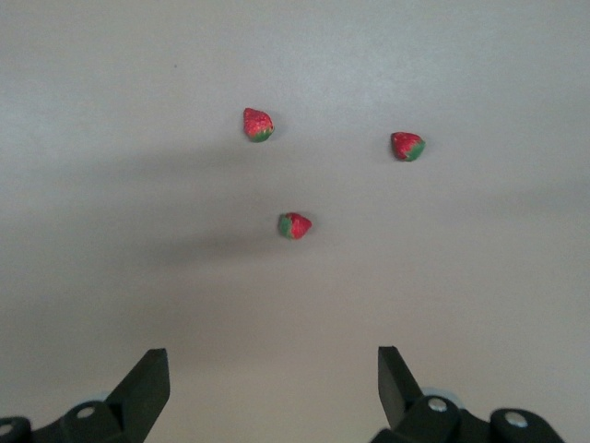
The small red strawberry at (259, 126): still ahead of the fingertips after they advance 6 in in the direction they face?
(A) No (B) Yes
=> (B) Yes
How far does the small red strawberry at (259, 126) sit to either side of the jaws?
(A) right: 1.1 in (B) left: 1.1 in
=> (B) left: 1.1 in
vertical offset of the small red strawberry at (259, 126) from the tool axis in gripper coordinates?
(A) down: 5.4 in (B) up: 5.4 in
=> (B) up: 5.4 in
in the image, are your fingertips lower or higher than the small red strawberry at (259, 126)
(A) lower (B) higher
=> (A) lower
